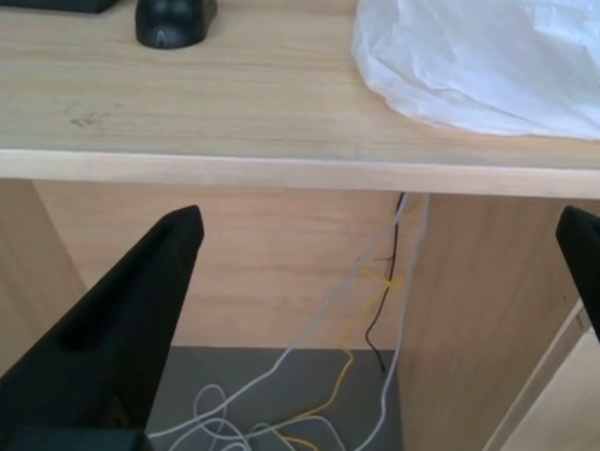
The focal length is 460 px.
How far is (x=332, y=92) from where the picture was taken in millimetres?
294

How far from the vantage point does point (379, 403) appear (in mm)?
1078

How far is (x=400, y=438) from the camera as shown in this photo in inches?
40.43

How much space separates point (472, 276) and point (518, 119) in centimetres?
38.6

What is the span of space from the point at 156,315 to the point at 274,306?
1003mm

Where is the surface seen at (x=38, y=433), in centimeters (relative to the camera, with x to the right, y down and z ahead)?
(-3.6, 2.9, 6.8)

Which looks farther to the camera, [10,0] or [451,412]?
[451,412]

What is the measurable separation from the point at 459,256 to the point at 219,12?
0.442 m

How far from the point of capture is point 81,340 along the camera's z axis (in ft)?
0.291

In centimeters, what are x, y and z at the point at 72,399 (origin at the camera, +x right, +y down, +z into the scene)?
(-3.4, 2.7, 7.5)

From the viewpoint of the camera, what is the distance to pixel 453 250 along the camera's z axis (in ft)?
2.206

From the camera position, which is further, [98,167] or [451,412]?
[451,412]

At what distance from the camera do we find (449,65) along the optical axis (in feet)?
0.835

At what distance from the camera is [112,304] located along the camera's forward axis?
9.6cm

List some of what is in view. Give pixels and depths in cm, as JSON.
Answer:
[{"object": "bag", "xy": [562, 54], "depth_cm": 19.8}]

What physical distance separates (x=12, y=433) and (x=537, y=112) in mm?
254

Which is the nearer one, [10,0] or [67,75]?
[67,75]

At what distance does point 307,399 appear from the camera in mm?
1104
